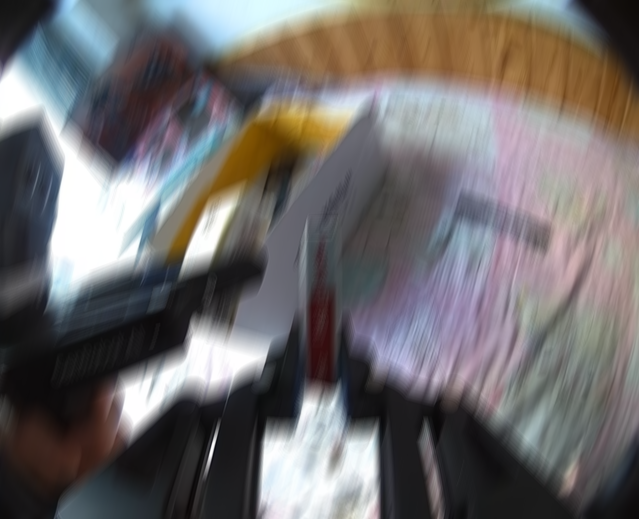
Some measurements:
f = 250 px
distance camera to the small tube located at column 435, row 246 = 0.26 metres
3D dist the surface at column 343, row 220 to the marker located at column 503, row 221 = 0.20 metres
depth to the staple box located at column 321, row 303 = 0.09 metres
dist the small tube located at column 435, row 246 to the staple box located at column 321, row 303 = 0.22 metres
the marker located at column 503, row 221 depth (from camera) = 0.24 metres
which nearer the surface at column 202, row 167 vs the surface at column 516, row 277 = the surface at column 516, row 277
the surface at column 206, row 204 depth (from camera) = 0.37 metres
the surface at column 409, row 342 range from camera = 0.23 metres
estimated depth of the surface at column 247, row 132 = 0.37 metres
